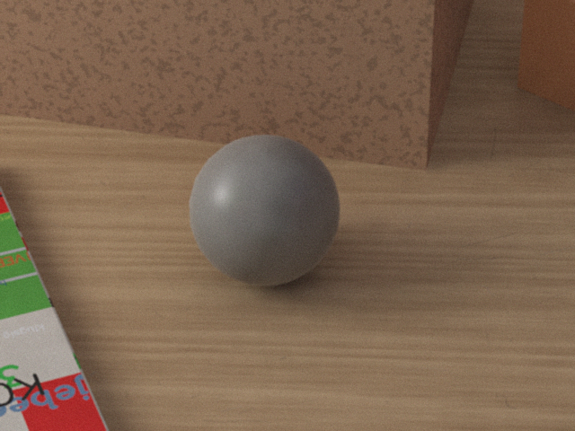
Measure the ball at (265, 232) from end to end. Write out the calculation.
Real span ≈ 5.6 cm
Opposite edges: (265, 135), (265, 285)
Apparent span = 285 − 135 = 150 px
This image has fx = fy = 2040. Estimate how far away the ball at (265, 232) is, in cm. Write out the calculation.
Distance = focal length × real span / apparent span = 2040 × 5.6 / 150 = 76.2 cm
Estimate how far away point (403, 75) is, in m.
0.805
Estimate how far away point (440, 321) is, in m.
0.761
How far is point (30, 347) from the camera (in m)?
0.736
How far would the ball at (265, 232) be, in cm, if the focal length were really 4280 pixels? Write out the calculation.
Distance = focal length × real span / apparent span = 4280 × 5.6 / 150 = 159.8 cm
